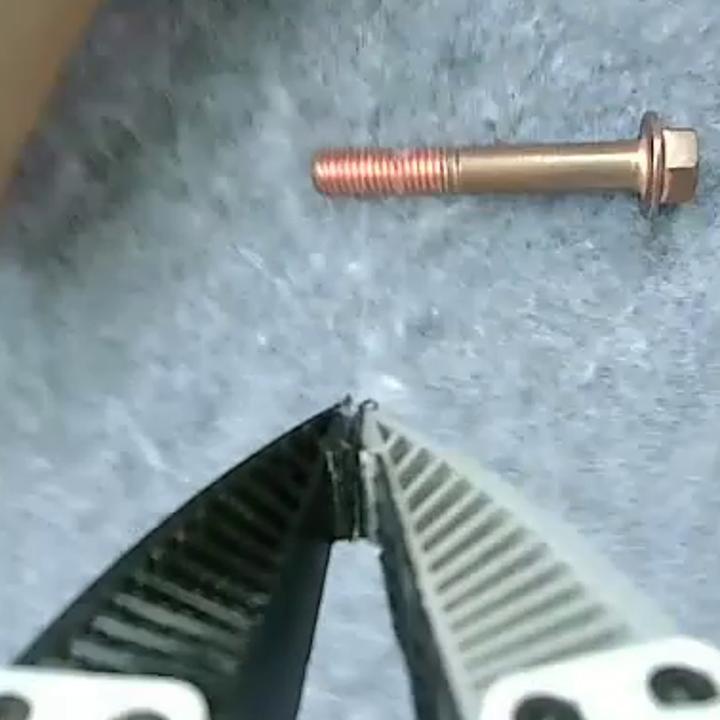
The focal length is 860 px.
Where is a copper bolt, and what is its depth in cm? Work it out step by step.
Location: (509, 168)
Opposite edges: (313, 160), (698, 160)
Size in the image = 698 - 313 = 385 px
Actual size ≈ 7.5 cm
Depth = focal length × actual size / size in the image = 860 × 7.5 / 385 = 16.8 cm
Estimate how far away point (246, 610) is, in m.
0.091
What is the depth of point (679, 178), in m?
0.163
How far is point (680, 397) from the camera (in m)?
0.195
